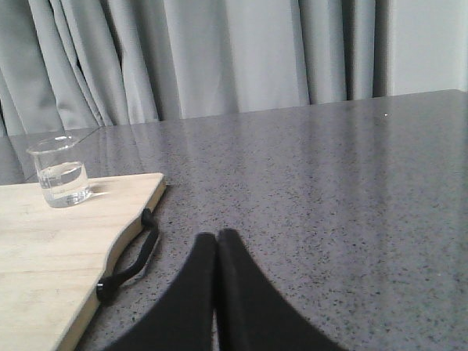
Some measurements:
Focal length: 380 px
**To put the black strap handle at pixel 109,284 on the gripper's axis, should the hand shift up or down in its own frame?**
It's down in the gripper's frame.

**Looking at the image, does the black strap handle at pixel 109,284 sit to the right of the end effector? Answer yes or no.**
No.

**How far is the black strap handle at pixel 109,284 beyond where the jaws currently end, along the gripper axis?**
Around 0.112 m forward.

